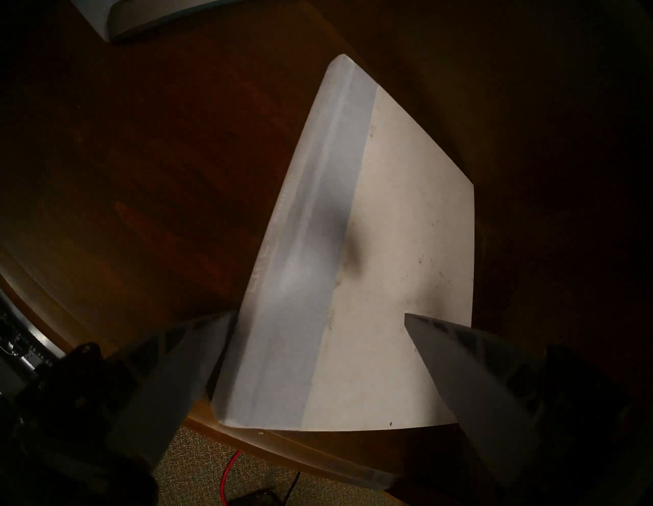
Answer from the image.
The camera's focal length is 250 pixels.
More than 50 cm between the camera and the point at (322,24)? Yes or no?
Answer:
No
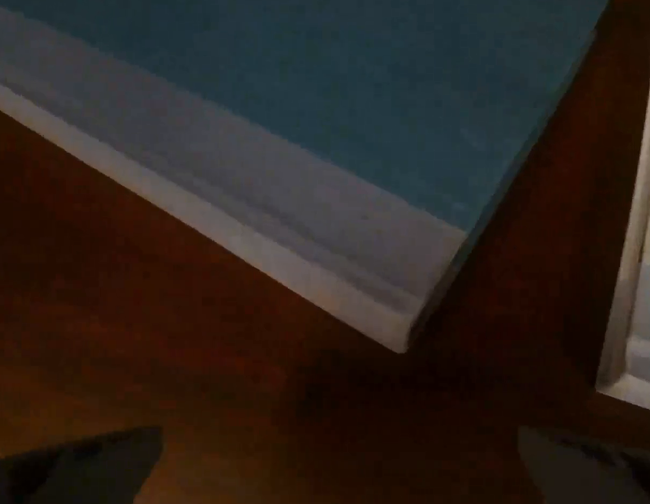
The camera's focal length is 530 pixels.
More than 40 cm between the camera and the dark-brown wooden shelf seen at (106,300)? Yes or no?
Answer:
No
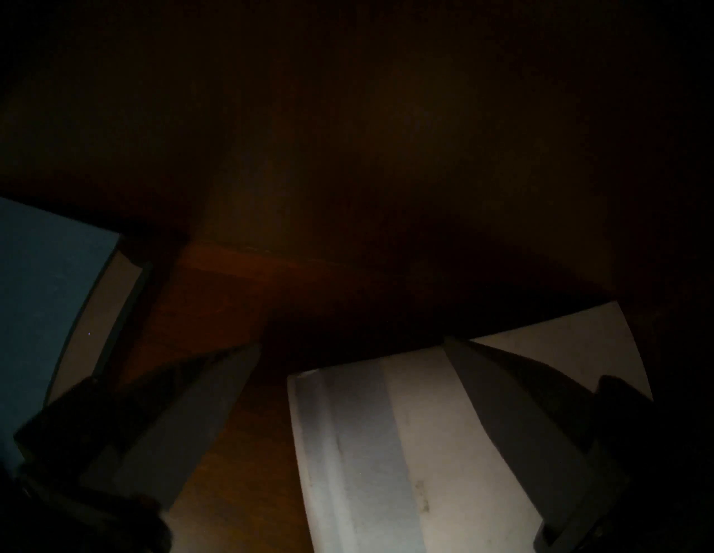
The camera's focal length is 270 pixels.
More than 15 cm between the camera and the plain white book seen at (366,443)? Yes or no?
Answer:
No
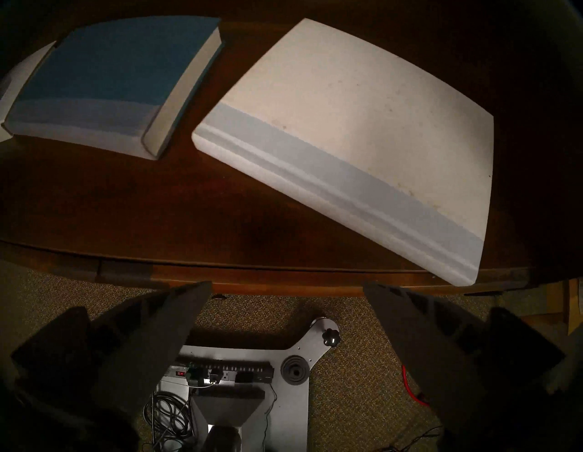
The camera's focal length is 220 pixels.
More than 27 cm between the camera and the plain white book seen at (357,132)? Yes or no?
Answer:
No
